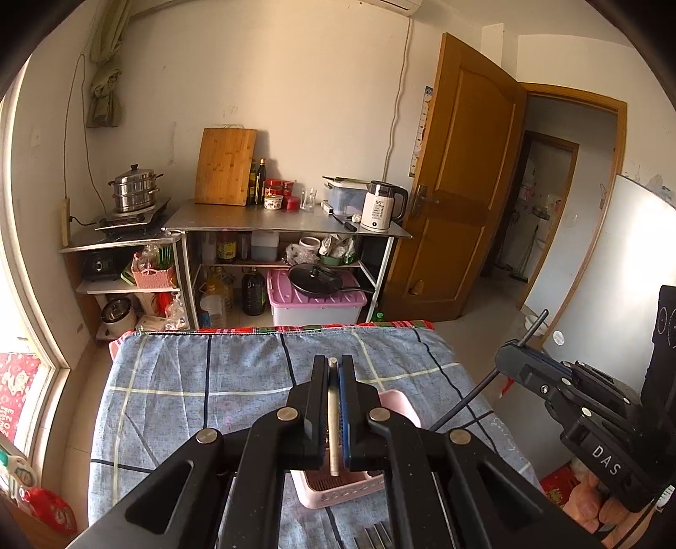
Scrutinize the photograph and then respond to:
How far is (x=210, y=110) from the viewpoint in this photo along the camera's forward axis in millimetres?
1030

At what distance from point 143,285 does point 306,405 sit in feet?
4.266

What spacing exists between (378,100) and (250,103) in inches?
29.57

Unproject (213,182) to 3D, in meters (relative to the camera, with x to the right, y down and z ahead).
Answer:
(-0.663, -0.622, 1.221)

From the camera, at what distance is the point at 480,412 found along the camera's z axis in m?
0.442

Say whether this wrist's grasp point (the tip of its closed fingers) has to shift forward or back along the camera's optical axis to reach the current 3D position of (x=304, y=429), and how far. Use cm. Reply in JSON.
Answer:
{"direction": "back", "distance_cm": 5.5}

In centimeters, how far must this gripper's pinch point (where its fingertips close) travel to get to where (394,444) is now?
6.8

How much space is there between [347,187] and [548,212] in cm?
348.2

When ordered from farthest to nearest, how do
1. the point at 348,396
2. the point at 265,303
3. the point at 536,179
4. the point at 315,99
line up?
1. the point at 536,179
2. the point at 265,303
3. the point at 315,99
4. the point at 348,396

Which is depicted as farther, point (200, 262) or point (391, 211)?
point (200, 262)

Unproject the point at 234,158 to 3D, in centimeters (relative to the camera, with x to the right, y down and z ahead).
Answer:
(-54.2, -73.8, 118.8)

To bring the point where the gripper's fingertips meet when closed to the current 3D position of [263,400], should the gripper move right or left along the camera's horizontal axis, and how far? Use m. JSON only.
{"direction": "left", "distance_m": 0.123}

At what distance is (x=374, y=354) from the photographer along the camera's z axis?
557 mm

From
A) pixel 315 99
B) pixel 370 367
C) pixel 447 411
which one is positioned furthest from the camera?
pixel 315 99

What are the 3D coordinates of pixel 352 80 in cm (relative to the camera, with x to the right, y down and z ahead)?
(10.6, -126.1, 112.6)

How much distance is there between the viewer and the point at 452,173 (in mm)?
1250

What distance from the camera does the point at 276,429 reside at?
0.071 metres

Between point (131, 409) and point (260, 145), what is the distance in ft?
4.576

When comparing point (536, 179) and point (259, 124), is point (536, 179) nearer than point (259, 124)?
No

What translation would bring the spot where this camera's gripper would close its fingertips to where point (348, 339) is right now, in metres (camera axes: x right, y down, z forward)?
(0.031, 0.064, 0.449)

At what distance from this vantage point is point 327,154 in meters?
1.371

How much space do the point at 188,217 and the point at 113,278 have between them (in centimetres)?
53.8

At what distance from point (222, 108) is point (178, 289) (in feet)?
3.289

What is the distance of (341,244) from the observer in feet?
5.177

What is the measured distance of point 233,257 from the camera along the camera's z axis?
1425 mm

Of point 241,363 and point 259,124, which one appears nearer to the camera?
point 241,363

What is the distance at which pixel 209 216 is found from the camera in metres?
1.112
